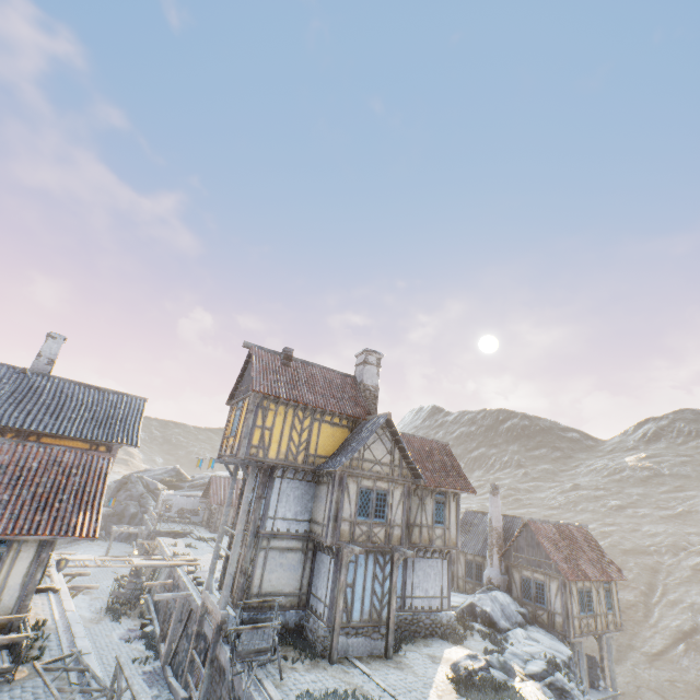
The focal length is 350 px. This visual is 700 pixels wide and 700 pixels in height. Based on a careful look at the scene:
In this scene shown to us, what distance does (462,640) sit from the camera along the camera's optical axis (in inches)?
680

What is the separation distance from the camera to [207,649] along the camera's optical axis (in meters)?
15.1

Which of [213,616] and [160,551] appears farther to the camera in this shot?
[160,551]

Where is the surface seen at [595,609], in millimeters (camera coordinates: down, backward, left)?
(16363, -22047, -15467)

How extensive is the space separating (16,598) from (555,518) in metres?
79.2

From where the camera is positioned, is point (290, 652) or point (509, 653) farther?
point (509, 653)

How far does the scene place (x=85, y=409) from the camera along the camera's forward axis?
1923 centimetres

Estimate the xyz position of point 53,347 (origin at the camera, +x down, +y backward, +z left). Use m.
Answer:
(-0.16, -19.84, 16.84)

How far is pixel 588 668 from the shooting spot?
72.8ft

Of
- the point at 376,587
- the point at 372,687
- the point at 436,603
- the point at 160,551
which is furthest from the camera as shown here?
the point at 160,551

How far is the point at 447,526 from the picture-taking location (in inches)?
762

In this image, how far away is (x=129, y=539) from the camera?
149ft

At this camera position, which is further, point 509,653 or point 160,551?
point 160,551

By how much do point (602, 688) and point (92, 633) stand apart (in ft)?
101

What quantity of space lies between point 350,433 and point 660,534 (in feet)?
216

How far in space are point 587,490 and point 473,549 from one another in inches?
2705

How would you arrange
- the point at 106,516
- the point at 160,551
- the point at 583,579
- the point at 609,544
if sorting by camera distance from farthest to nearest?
1. the point at 609,544
2. the point at 106,516
3. the point at 160,551
4. the point at 583,579

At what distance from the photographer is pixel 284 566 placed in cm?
1595

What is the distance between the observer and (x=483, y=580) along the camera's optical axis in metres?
24.6

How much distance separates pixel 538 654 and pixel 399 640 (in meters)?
6.44

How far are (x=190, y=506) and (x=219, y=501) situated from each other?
6691mm

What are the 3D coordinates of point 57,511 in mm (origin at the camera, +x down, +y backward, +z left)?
(6093, -13219, 11050)

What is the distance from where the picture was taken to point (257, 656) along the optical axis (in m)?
12.1
